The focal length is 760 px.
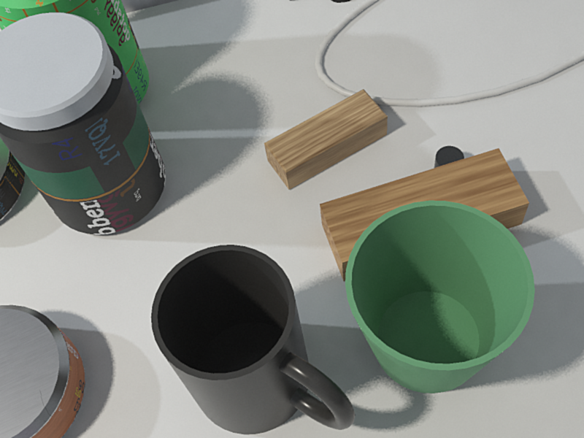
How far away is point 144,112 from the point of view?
20.93 inches

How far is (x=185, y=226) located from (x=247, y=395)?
0.157m

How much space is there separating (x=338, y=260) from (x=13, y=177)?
21.7 centimetres

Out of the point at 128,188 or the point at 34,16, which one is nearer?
the point at 34,16

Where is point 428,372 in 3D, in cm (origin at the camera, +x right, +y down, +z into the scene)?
(6.3, 7.1, 35.1)

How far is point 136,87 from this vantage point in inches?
20.37

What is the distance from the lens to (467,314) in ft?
1.419

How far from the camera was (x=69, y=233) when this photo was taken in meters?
0.488

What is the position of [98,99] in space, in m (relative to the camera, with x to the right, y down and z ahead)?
(-0.100, -0.062, 0.394)

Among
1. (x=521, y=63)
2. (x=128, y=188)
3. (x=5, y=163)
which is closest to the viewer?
(x=128, y=188)

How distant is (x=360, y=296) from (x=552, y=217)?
0.492 ft

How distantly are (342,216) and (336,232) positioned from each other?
0.037 ft

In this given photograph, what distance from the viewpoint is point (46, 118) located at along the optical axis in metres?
0.381

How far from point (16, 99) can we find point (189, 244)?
0.464 feet

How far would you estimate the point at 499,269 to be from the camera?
1.272 ft

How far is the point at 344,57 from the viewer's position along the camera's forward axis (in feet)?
1.772

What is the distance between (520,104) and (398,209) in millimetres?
172

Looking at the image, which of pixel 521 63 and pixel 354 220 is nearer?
pixel 354 220

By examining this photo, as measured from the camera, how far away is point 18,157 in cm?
41.6

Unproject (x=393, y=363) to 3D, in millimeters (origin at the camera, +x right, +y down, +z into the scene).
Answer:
(48, 69, 364)

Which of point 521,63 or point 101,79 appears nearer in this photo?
point 101,79

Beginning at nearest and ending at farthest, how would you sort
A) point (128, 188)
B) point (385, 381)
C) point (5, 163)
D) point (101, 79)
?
point (101, 79), point (385, 381), point (128, 188), point (5, 163)

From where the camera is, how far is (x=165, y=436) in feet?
1.371
